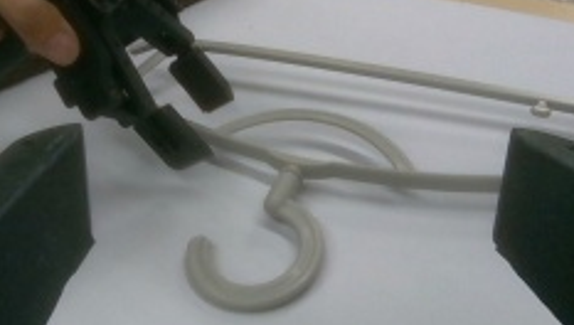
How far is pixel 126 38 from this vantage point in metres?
0.295

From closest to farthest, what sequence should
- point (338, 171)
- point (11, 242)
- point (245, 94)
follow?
point (11, 242)
point (338, 171)
point (245, 94)

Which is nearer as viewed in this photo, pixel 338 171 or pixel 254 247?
pixel 254 247

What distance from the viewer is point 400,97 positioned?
1.215 ft

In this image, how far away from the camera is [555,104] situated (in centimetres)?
33.0

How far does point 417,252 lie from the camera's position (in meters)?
0.263

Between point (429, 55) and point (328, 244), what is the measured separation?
0.211 m

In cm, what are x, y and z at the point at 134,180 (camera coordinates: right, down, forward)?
(-9.1, 1.1, 31.4)

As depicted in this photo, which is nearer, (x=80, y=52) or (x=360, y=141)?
(x=80, y=52)

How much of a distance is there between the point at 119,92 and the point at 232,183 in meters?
0.086

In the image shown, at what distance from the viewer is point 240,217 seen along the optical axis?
0.941 ft

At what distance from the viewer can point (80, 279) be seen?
0.258 metres

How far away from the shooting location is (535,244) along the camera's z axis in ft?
0.331

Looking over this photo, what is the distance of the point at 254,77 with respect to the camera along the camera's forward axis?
1.325ft

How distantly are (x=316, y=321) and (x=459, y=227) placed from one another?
8.9 cm

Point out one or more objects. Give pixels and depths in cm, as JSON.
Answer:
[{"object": "hook", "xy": [257, 299], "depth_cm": 24.1}]

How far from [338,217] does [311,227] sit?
0.020 m

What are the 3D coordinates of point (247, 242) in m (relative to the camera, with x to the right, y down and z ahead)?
(-0.020, 0.040, 0.273)
